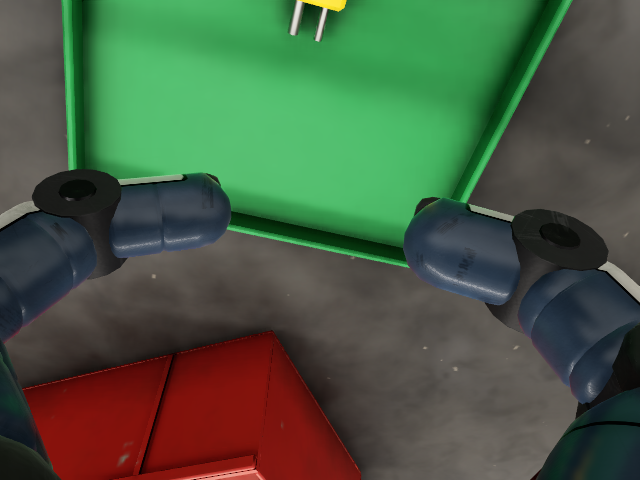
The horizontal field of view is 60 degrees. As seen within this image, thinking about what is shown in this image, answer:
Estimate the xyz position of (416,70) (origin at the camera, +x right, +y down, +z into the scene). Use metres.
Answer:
(0.044, -0.078, 0.254)

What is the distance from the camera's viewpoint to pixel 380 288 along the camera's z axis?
348 millimetres

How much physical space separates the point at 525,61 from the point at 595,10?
0.04 metres

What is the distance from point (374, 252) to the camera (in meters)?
0.31

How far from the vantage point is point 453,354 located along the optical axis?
387mm

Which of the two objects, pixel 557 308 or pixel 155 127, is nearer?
pixel 557 308

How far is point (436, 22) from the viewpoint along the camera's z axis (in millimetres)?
240

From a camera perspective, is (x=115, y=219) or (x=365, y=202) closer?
(x=115, y=219)

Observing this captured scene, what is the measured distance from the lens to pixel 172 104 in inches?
10.52

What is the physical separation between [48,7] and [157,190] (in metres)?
0.18

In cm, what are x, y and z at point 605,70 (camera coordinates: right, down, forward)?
(13.2, -7.9, 25.5)

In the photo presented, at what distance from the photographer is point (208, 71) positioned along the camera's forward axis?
25.6cm

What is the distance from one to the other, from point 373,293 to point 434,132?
0.12m

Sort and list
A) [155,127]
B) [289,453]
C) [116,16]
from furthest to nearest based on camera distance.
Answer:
[289,453], [155,127], [116,16]

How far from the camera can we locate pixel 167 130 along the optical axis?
0.28 meters

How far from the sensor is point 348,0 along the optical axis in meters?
0.23

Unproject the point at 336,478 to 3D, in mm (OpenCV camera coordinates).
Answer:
(13, 183, 422)

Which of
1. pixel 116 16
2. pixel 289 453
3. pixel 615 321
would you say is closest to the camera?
pixel 615 321

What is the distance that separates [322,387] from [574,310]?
33.4 centimetres

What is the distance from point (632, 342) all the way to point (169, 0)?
0.22 metres

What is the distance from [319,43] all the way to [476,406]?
12.05 inches

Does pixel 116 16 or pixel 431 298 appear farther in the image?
pixel 431 298

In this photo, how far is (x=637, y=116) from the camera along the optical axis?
0.27 metres
